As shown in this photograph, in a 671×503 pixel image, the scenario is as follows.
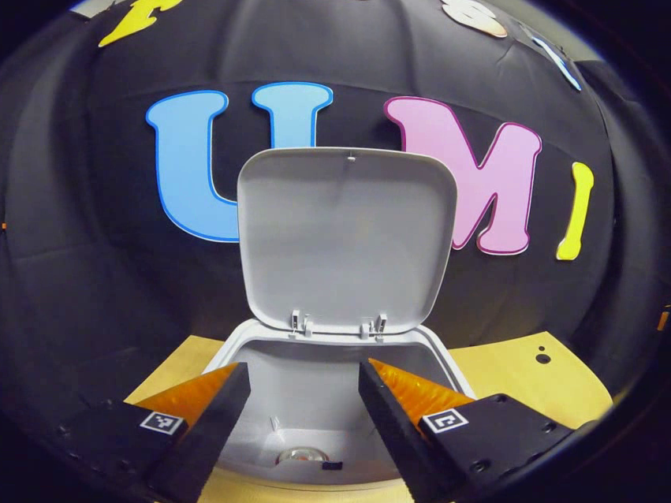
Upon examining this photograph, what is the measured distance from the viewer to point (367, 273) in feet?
0.756

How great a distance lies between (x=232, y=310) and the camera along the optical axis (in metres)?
0.486

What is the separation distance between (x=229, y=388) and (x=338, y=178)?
17.9 cm

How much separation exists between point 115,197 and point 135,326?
15.80 inches

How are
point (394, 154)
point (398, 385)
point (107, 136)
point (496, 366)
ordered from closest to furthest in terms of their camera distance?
point (398, 385) → point (394, 154) → point (107, 136) → point (496, 366)

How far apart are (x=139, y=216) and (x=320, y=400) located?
0.499m

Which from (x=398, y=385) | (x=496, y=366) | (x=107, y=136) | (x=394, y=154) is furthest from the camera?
(x=496, y=366)

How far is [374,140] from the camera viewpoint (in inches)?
14.33

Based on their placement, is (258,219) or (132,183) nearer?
(258,219)

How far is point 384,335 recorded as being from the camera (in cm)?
25.6

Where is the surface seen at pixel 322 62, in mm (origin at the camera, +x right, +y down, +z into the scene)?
(-9, -355, 307)

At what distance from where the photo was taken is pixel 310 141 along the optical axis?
1.166 ft

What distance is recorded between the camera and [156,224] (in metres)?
0.395

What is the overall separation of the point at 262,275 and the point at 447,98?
44.3 centimetres

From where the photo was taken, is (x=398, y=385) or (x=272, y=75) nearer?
(x=398, y=385)

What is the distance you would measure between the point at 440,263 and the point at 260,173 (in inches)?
7.34

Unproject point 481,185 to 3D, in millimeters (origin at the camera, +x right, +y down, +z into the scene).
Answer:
(271, -132, 392)

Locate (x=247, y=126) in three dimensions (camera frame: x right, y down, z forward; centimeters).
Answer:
(-13.6, -22.9, 34.0)

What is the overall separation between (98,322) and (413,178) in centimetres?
81.5

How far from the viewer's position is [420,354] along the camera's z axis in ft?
0.767

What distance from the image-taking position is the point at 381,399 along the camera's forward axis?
0.330 feet

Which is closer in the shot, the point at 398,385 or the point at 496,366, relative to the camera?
the point at 398,385

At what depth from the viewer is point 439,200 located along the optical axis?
203mm
